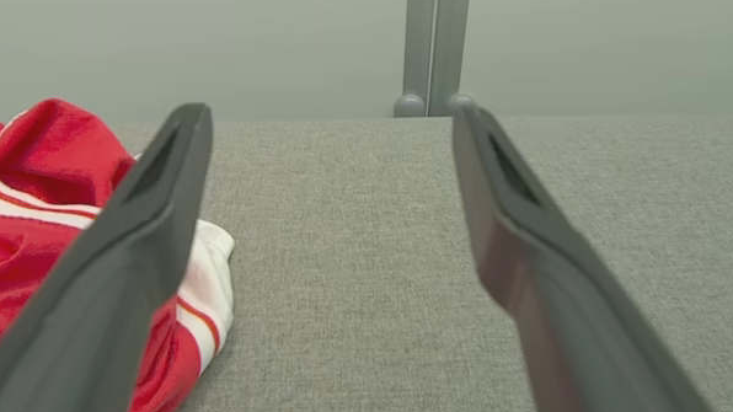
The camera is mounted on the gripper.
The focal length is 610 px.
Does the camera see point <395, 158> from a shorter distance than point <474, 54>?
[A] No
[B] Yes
[B] Yes
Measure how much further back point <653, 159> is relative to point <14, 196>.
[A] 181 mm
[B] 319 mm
[A] 181 mm
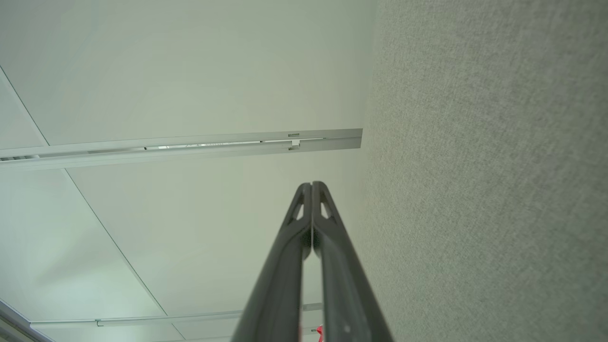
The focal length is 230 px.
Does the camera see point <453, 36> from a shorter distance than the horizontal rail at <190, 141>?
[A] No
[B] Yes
[B] Yes
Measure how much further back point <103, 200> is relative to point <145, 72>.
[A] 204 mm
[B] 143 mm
[A] 204 mm
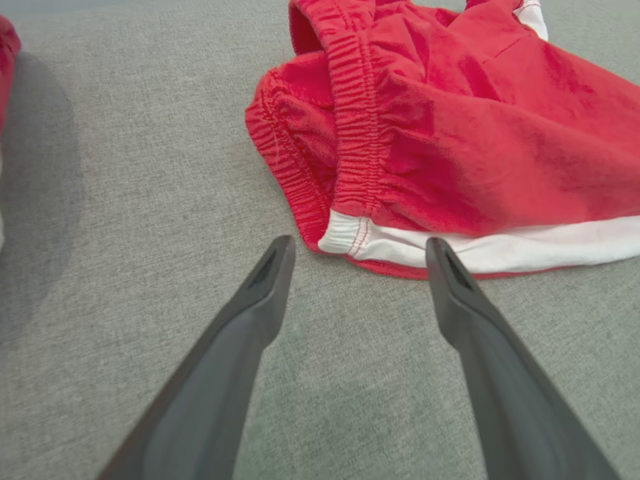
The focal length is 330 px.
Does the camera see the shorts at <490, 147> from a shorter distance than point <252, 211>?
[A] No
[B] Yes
[B] Yes
